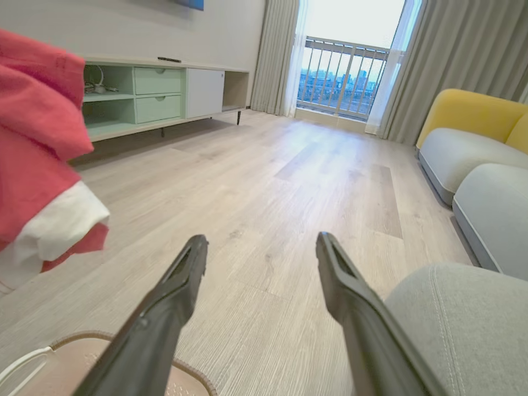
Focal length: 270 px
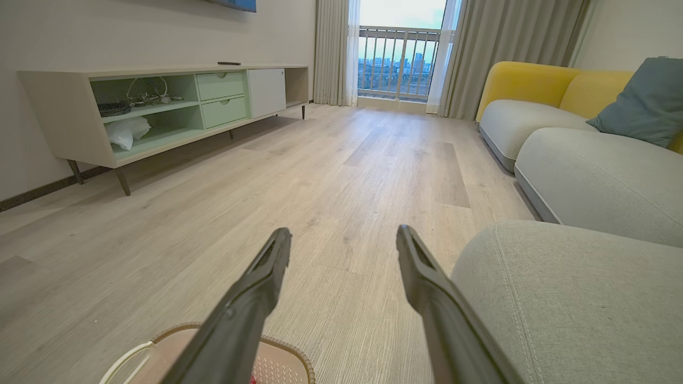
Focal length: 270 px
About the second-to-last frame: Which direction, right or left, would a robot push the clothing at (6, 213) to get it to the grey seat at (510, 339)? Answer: right
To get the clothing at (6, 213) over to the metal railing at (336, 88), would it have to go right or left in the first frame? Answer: right
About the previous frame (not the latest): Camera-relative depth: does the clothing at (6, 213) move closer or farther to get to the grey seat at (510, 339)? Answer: farther
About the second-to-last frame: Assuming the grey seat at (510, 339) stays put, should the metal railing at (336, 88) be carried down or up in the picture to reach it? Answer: down
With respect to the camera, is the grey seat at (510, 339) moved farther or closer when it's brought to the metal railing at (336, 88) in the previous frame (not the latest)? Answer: farther
